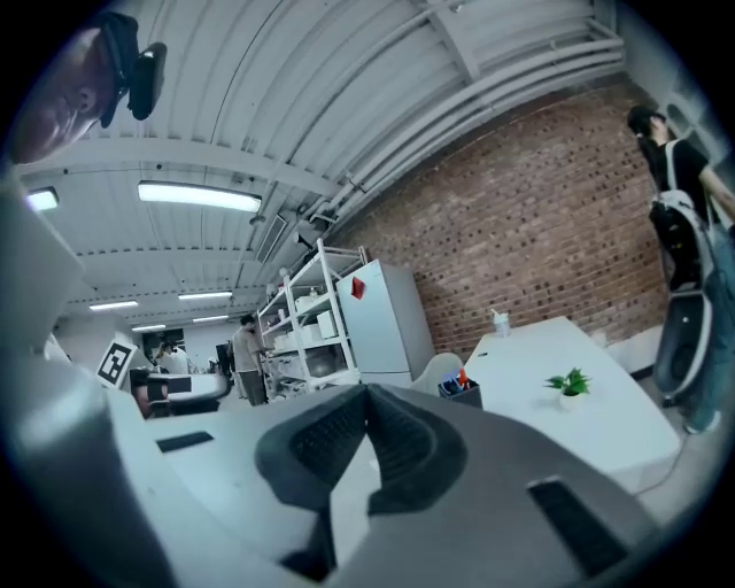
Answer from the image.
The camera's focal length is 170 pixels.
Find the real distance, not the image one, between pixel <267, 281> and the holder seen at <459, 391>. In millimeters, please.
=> approx 5012 mm
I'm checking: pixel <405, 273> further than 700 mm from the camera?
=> yep
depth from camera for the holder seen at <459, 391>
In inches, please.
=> I'd estimate 15.4 in.
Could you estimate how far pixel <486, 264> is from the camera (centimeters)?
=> The camera is 126.2 cm from pixel <486, 264>.
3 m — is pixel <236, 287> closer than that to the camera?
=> nope
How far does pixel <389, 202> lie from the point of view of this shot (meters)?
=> I'd estimate 1.841 m.
